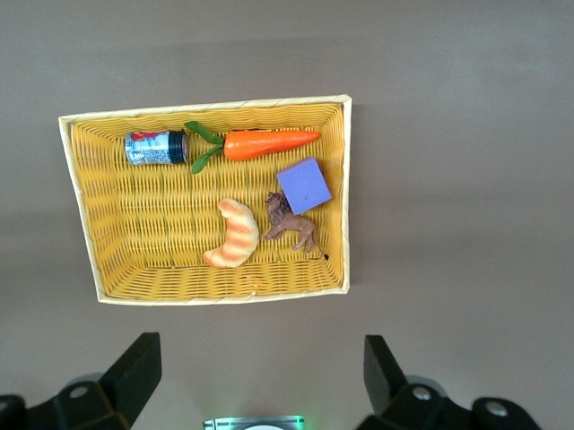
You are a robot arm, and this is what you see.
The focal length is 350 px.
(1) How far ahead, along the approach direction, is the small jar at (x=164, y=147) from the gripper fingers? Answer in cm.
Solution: 33.4 cm
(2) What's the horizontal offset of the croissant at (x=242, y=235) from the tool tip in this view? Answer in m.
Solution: Left: 0.057 m
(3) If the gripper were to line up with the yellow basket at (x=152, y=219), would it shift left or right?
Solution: Left
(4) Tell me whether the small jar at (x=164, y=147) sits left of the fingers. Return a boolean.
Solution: True
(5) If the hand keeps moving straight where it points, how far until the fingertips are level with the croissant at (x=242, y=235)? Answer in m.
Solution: 0.368 m
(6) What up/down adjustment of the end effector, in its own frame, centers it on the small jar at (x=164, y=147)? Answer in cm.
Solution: Up: 11.8 cm
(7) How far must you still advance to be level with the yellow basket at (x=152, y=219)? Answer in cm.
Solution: 40.0 cm
